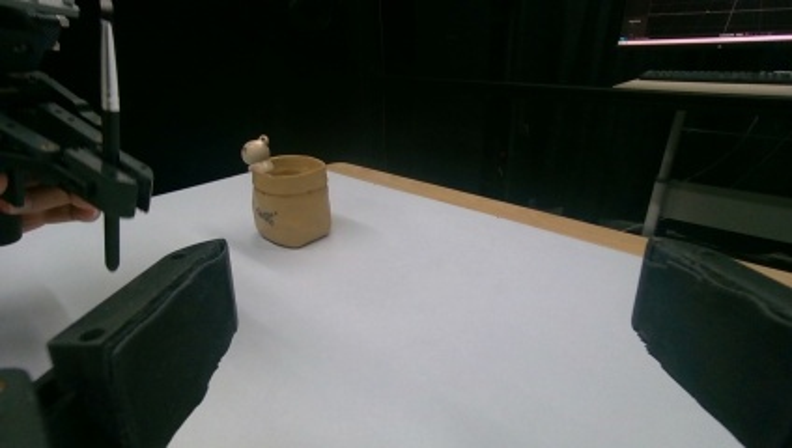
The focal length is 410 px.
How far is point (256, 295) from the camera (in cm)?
33.5
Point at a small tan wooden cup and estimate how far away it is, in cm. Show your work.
Pixel: (290, 189)
Edges: (253, 201), (327, 201)
Span in the image = 327 - 253 = 74 px
Physical span ≈ 7.4 cm
Depth = focal length * physical span / span in the image = 410 * 7.4 / 74 = 41.0 cm
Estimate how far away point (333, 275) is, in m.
0.363
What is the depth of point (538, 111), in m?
1.854
